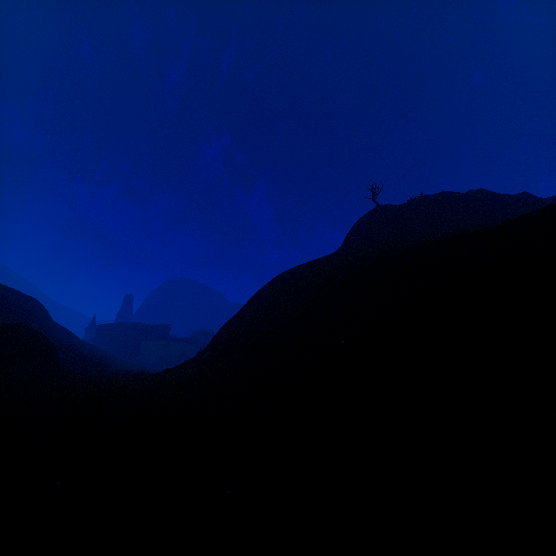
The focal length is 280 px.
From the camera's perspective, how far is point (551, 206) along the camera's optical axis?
36.6 feet

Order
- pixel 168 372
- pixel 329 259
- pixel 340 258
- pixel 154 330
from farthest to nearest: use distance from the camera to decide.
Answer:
pixel 154 330 > pixel 329 259 > pixel 340 258 > pixel 168 372

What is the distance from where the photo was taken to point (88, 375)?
21.6 m

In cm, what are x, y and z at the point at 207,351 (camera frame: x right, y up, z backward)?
(-564, -585, -2214)

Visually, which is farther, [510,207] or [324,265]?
[510,207]

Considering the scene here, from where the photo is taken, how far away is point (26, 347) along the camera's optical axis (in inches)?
725

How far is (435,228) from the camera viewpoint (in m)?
26.5

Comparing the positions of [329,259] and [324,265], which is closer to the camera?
[324,265]

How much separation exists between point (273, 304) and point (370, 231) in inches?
629

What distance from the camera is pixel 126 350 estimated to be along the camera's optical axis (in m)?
71.8

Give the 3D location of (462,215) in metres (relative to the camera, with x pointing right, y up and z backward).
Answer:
(18.45, 6.29, -27.78)

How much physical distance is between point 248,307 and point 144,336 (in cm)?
6299

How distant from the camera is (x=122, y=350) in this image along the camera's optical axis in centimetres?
7250

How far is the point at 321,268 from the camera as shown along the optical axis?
2262 cm

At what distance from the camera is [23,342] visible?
18516mm

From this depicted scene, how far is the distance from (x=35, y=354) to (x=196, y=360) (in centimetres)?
1069

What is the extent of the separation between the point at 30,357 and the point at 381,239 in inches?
1183

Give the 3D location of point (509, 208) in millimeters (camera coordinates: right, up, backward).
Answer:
(22811, 6805, -27391)

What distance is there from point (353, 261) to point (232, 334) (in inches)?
416

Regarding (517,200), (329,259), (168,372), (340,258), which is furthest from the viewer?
(517,200)

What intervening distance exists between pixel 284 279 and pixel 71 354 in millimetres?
26236

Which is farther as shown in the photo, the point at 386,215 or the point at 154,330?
the point at 154,330

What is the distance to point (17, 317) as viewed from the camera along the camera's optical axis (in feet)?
108
